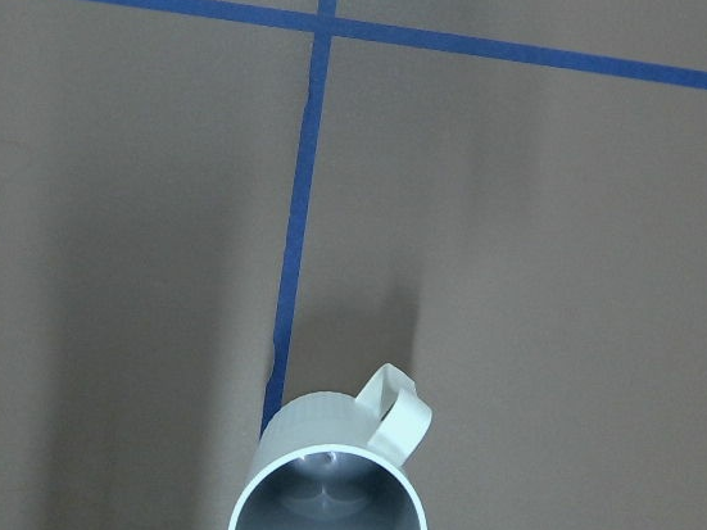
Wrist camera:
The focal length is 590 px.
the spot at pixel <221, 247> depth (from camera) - 33.3 cm.
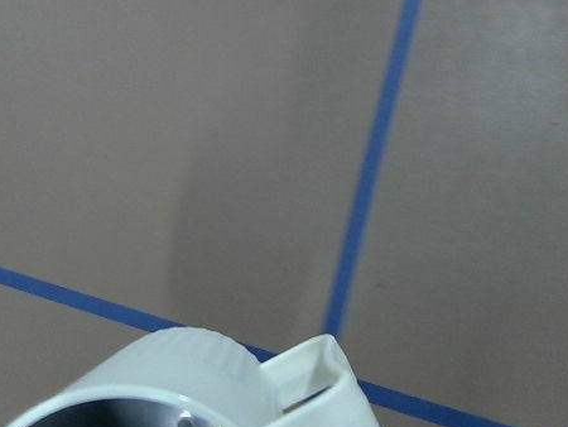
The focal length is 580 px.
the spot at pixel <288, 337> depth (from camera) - 32.9 cm.
